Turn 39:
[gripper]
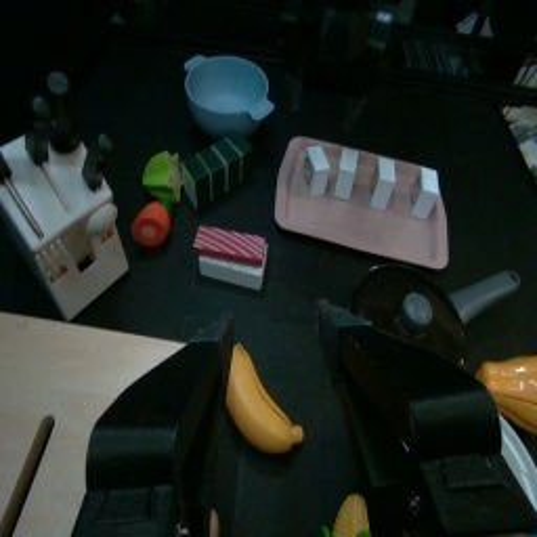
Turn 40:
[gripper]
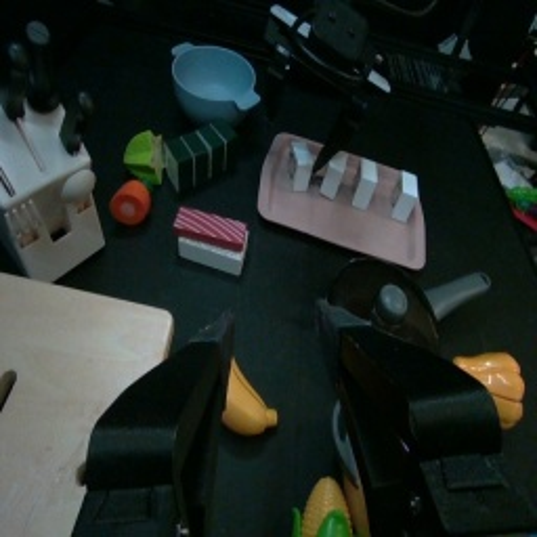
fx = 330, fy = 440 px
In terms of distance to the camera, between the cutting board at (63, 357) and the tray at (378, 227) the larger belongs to the tray.
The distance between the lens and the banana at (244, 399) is 30.3cm.
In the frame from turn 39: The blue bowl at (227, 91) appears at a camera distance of 60.4cm.
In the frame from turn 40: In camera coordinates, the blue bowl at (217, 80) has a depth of 60.1cm.
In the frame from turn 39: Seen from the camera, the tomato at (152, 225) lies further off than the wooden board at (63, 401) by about 20.9cm.
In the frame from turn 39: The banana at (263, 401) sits 31.4cm from the camera.
